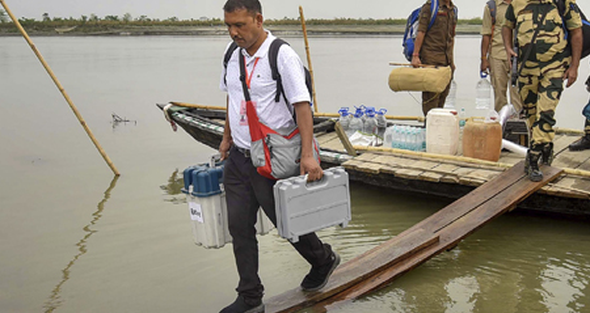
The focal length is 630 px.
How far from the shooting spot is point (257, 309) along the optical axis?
13.3ft

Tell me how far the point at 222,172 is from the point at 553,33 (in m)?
3.48

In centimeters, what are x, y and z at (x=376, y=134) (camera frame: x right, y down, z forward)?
(110, -30, 843)

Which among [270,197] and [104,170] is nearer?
[270,197]

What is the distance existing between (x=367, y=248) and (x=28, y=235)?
3722mm

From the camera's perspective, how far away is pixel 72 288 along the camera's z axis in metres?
5.41

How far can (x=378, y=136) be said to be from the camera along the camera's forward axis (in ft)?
27.5

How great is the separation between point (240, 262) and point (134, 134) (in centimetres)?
1014

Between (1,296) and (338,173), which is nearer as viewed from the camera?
(338,173)

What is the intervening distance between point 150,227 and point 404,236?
309 cm

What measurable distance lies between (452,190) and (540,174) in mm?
973

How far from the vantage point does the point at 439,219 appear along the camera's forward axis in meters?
5.37

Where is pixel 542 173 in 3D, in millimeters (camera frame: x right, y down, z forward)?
(2296, 159, 5824)

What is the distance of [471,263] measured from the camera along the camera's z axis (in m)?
5.27

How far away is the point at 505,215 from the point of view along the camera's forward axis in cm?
641

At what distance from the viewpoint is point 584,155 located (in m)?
6.89

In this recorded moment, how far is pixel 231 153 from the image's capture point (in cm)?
379

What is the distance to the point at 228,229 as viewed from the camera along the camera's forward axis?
13.0 ft

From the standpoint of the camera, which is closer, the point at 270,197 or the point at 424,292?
the point at 270,197

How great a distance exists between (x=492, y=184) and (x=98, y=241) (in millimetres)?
4014

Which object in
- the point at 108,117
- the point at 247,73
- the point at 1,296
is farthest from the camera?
the point at 108,117

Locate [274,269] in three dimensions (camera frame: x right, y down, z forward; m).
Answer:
(-0.17, 0.96, 5.42)

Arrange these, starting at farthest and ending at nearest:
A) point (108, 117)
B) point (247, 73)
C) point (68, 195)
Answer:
point (108, 117) > point (68, 195) > point (247, 73)
